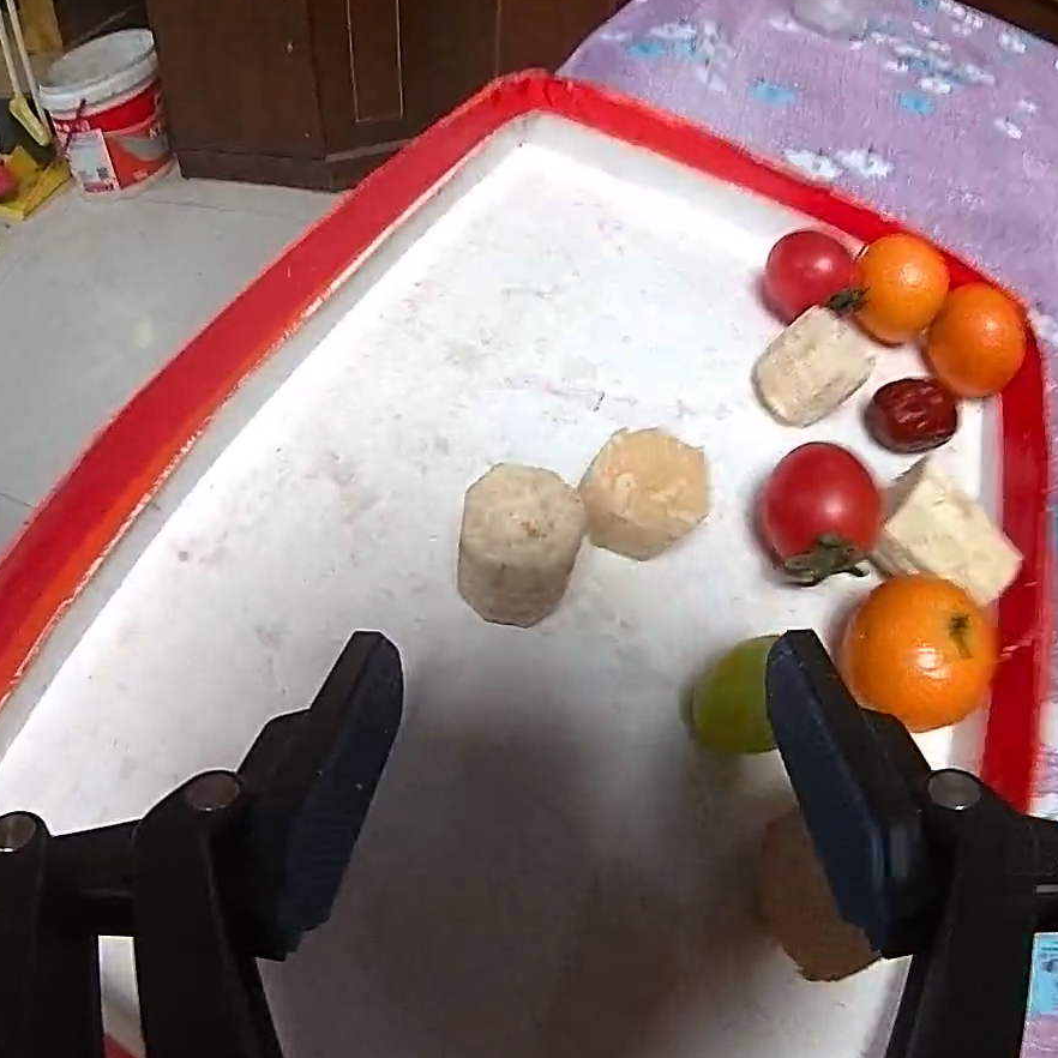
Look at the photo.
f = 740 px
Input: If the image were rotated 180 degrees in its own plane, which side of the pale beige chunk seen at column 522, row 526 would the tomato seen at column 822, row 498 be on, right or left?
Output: left
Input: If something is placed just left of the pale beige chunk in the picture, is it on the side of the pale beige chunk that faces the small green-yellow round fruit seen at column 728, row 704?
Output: no
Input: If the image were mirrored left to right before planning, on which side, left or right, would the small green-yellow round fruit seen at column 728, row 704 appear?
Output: left
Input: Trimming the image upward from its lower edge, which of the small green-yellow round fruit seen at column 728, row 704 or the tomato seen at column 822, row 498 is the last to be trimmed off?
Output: the tomato
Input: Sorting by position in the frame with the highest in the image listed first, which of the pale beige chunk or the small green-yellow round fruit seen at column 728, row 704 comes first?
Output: the pale beige chunk
